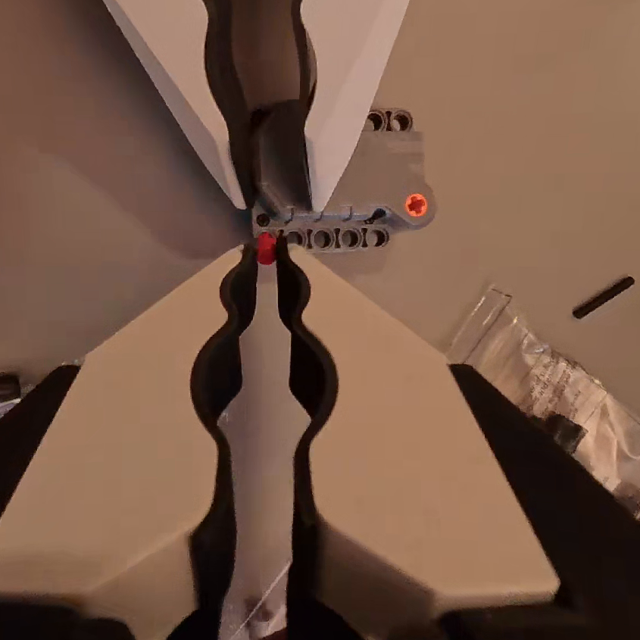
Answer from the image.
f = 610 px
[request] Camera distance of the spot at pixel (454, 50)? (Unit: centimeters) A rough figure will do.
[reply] ~19 centimeters.
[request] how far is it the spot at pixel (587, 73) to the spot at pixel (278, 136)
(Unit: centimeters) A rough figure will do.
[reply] ~12 centimeters.
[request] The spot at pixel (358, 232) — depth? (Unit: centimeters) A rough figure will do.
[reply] ~17 centimeters.
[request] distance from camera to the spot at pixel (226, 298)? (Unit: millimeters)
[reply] ~110 millimeters.
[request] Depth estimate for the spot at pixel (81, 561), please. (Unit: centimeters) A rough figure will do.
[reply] ~6 centimeters.
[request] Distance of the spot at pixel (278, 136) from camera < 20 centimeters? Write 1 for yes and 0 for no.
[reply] 1
